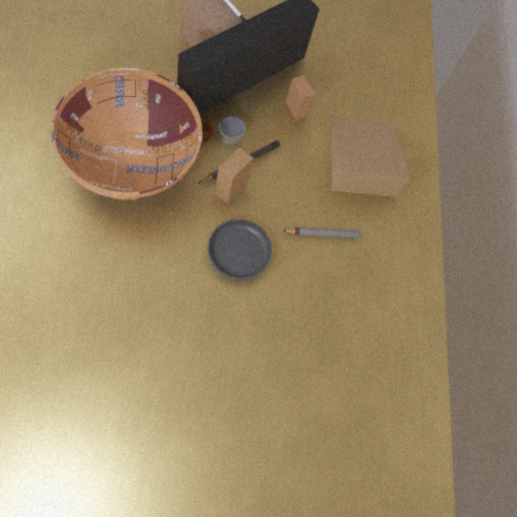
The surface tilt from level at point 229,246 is 0 degrees.
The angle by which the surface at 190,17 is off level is 90 degrees.
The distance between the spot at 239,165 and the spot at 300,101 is 155 mm.
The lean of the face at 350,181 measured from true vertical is 0 degrees.
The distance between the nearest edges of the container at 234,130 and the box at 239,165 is 45 mm.
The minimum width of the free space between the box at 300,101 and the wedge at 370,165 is 35 mm.
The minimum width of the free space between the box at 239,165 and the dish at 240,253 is 29 mm.
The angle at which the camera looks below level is 68 degrees.
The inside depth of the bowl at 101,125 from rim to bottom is 69 mm.
